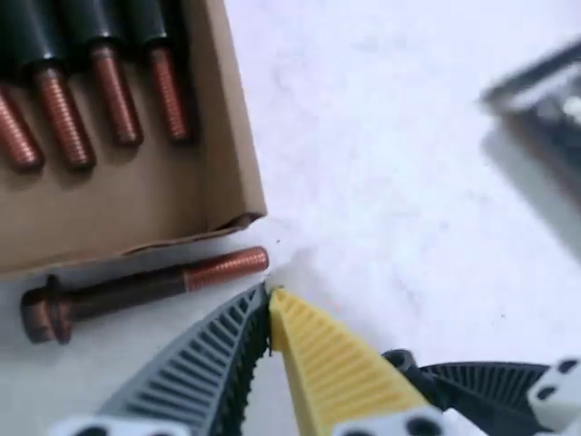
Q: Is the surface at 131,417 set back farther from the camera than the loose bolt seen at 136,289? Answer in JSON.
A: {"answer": false}
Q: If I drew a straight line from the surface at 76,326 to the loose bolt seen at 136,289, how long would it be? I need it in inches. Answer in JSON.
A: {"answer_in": 0.9}
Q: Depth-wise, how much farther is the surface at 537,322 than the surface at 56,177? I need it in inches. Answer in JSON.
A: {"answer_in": 2.3}
